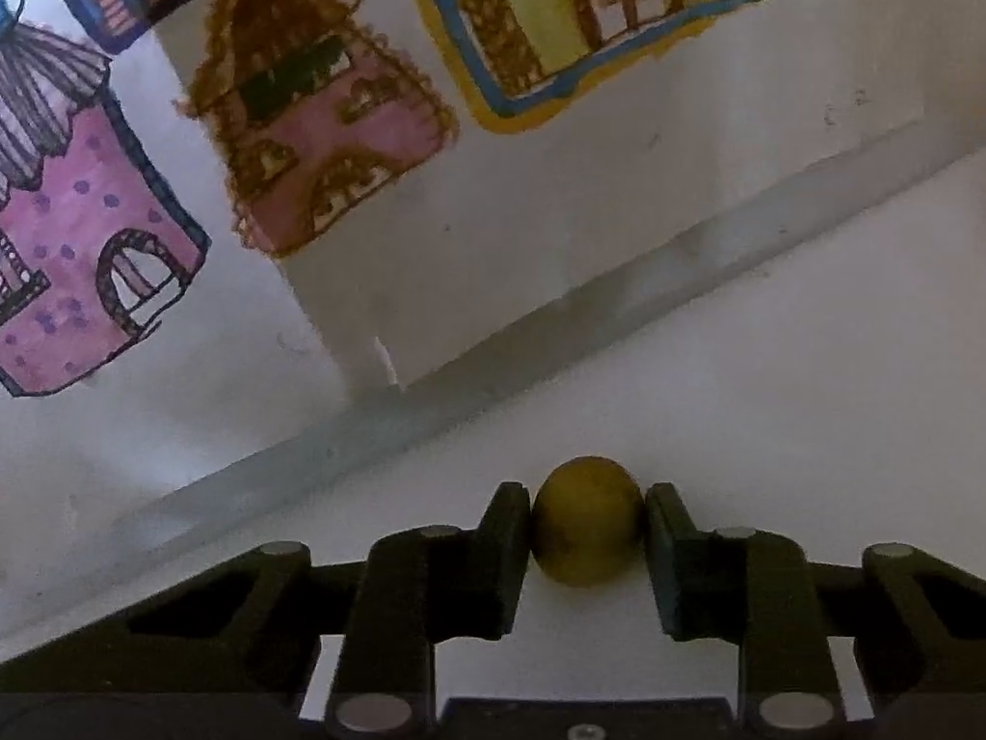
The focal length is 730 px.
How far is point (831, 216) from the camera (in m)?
0.211
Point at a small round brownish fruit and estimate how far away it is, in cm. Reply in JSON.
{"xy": [586, 521], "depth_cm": 13.6}
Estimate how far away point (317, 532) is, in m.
0.189
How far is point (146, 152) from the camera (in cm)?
12.0
